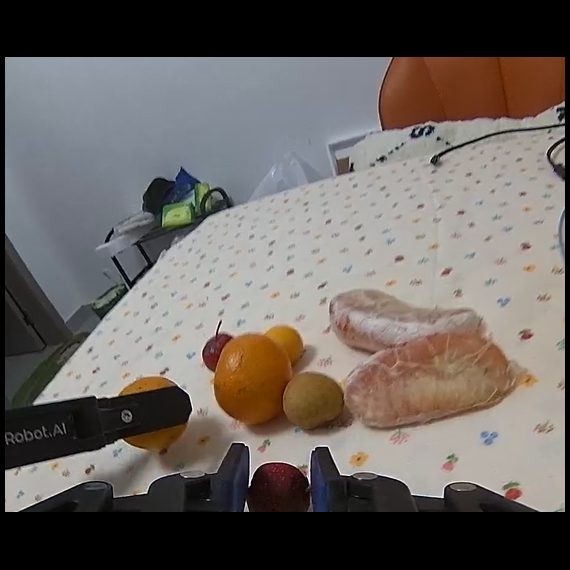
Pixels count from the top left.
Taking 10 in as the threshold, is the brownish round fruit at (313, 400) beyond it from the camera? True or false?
false
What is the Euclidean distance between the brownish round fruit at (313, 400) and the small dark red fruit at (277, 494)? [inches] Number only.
3.1
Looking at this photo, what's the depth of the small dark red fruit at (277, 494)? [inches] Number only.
4.6
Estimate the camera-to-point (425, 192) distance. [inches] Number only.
15.4
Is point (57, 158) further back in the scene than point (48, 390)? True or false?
true
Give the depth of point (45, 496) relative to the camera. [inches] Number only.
9.1
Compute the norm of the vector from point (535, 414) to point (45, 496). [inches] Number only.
10.7
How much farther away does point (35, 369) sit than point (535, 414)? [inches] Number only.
90.9
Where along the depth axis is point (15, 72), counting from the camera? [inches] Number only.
74.7
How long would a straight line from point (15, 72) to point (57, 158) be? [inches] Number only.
21.9
